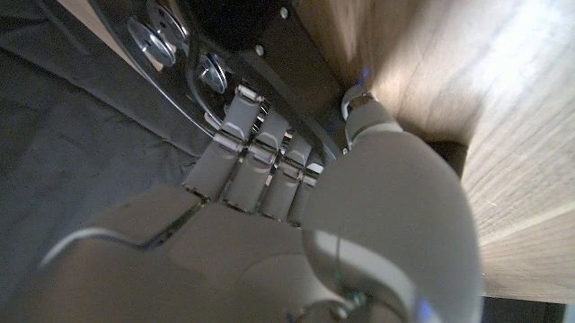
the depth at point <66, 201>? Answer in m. 0.408 m
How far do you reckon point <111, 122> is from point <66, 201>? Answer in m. 0.172 m
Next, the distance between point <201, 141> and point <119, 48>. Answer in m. 0.257 m
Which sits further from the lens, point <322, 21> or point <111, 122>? point <111, 122>
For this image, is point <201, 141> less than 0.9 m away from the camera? yes
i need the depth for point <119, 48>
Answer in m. 0.372 m
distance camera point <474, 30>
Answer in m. 0.075 m
